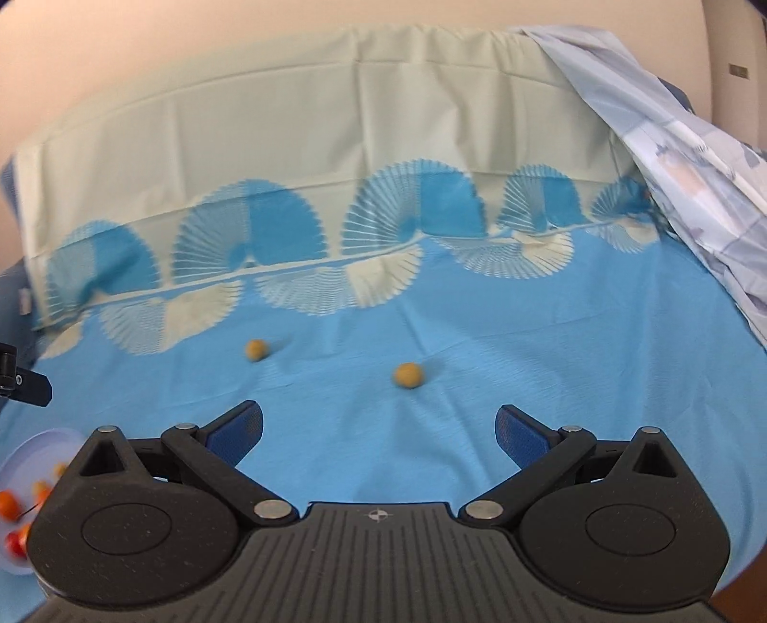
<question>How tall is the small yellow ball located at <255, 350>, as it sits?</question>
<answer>0.6 inches.</answer>
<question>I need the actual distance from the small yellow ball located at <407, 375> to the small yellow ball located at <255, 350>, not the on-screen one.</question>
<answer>7.0 inches.</answer>
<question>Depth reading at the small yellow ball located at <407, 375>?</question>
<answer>13.8 inches.</answer>
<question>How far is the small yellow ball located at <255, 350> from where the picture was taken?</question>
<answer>15.7 inches.</answer>
